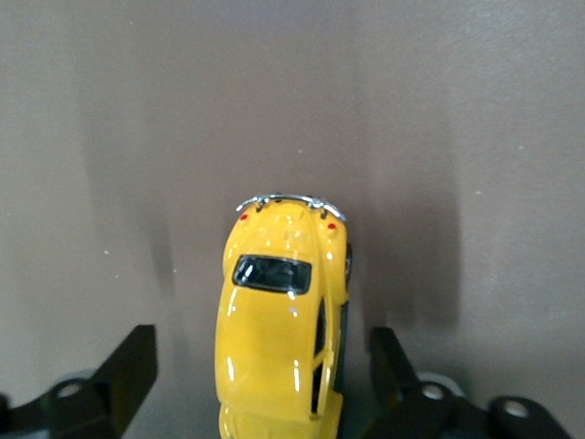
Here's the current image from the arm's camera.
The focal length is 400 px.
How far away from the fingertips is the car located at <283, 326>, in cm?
I estimate 4.3 centimetres.
